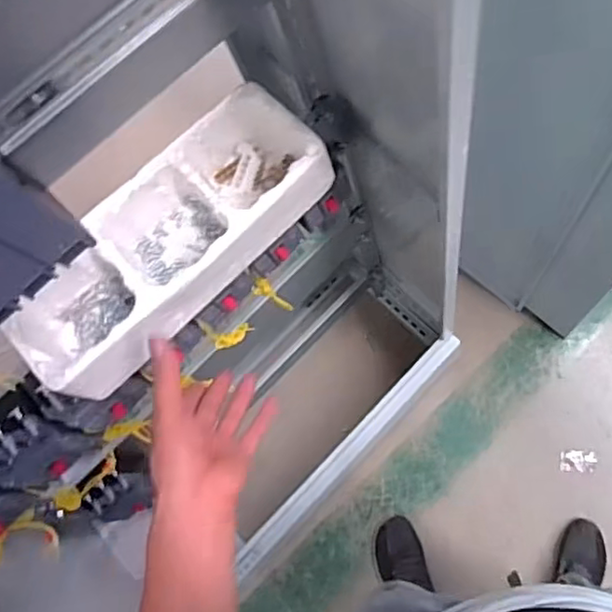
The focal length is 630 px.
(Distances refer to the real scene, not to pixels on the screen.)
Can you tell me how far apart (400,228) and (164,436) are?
2.592 feet

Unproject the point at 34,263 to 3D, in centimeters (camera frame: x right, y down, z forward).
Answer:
(-18.7, -3.4, 48.3)

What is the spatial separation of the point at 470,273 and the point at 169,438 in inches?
42.23

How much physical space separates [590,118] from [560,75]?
90mm

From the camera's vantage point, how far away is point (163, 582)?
1.585 ft

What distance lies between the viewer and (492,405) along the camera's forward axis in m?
1.460

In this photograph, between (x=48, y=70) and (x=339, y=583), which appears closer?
(x=48, y=70)

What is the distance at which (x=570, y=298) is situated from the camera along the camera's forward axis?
1351mm

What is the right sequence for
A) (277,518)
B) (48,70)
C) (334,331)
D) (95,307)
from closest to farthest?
1. (48,70)
2. (95,307)
3. (277,518)
4. (334,331)

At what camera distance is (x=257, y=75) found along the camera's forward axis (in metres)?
0.793

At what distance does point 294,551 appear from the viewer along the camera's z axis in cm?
147.2

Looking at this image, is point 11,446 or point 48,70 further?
point 11,446

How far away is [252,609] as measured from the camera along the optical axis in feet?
4.752

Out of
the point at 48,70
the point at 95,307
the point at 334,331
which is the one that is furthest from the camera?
the point at 334,331

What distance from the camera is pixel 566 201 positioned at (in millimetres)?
1084

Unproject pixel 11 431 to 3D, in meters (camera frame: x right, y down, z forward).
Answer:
(-0.287, 0.121, 0.707)

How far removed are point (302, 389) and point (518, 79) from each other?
915 millimetres

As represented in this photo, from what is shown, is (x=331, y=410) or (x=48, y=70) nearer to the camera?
(x=48, y=70)

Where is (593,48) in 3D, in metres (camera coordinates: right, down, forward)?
(0.401, -0.357, 0.785)

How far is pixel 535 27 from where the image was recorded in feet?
2.688

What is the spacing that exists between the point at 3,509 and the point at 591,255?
104.9 cm

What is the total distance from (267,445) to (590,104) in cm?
107.4

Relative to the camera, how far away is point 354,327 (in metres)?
1.546
